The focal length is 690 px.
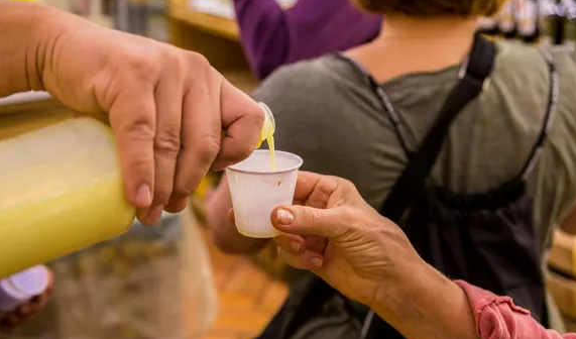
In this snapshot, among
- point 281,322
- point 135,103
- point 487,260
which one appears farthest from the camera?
point 281,322

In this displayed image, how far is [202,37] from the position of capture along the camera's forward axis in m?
2.59

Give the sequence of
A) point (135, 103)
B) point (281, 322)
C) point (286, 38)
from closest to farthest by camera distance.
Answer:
point (135, 103), point (281, 322), point (286, 38)

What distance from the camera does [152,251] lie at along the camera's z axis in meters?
1.67

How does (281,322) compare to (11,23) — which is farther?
(281,322)

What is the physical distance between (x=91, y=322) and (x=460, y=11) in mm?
1149

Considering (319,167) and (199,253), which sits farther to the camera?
(199,253)

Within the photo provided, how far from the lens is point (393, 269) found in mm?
665

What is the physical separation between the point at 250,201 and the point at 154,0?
3.05 m

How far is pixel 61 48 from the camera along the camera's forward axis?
0.50 m

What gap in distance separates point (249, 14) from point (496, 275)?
3.15ft

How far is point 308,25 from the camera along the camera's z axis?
156cm

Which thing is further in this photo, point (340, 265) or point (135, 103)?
point (340, 265)

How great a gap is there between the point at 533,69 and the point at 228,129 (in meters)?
0.63

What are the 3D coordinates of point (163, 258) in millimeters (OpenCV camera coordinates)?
(-306, 220, 1686)

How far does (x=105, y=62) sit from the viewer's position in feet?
1.61

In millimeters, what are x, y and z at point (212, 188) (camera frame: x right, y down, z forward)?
(-210, 52, 1901)

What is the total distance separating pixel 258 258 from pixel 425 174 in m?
1.99

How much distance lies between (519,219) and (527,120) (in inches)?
5.8

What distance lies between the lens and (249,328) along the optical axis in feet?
8.27

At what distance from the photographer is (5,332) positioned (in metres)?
1.61

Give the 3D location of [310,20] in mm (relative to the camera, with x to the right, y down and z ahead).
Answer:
(50, -336, 1557)

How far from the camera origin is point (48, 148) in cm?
48
